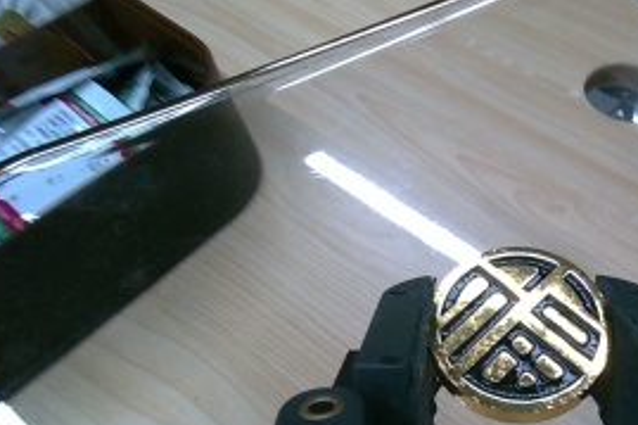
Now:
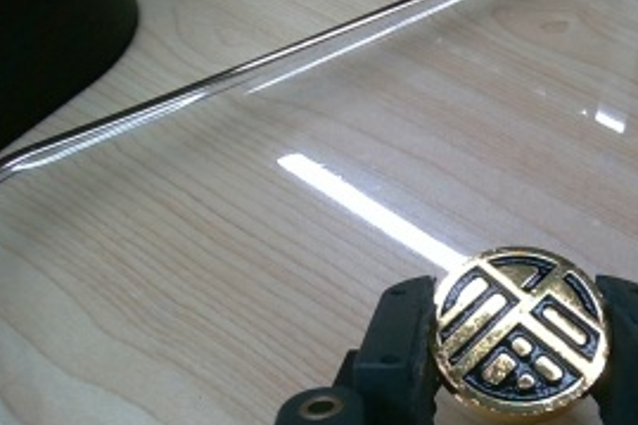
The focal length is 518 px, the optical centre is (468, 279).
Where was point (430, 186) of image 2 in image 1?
hidden
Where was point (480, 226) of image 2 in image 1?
hidden
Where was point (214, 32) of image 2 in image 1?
[317, 187]
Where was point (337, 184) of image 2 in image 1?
hidden
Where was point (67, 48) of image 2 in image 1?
[222, 203]
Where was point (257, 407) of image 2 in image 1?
out of view
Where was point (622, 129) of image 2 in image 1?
hidden
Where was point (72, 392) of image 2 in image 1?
out of view
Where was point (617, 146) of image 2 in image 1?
hidden
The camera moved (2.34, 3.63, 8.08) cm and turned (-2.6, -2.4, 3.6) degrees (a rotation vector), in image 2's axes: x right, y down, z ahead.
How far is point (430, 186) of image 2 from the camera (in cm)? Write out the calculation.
Same point in image 1: hidden, so can't triangulate
Estimated depth ~ 15.3 cm
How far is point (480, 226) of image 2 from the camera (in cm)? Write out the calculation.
Same point in image 1: hidden, so can't triangulate
Estimated depth ~ 14.6 cm
